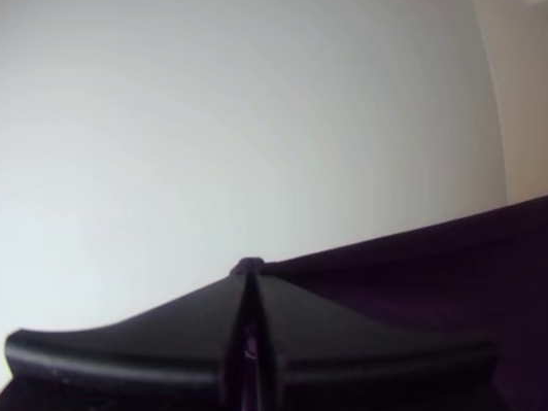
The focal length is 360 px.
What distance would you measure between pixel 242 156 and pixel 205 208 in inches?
5.59

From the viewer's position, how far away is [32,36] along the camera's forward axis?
24.36 inches

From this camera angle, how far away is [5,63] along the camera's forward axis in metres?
0.603

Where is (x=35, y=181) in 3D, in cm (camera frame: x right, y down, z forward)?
(-51.8, -4.7, 64.9)

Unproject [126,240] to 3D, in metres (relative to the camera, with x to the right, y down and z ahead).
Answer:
(-0.315, 0.078, 0.715)

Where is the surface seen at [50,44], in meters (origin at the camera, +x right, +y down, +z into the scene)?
(-0.507, -0.367, 0.636)

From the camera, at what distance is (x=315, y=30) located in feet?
2.698

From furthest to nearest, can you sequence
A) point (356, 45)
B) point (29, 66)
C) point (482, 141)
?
point (482, 141) > point (356, 45) > point (29, 66)

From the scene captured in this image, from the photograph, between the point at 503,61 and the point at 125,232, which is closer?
the point at 125,232

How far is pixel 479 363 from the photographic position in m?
0.041

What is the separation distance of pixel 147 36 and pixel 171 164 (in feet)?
0.995

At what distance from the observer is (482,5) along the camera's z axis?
1.028 m

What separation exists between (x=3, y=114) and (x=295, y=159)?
2.277ft

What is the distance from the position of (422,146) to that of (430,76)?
0.222 metres

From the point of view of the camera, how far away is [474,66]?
3.306 feet

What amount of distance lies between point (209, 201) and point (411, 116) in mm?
595

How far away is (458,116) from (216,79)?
29.19 inches

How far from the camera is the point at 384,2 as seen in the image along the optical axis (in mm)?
887

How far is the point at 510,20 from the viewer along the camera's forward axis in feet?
3.574

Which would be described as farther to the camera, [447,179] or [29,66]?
[447,179]

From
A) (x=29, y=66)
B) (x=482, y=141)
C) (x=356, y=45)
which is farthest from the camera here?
(x=482, y=141)

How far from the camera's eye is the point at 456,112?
3.203 feet

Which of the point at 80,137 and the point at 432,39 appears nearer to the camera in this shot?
the point at 80,137
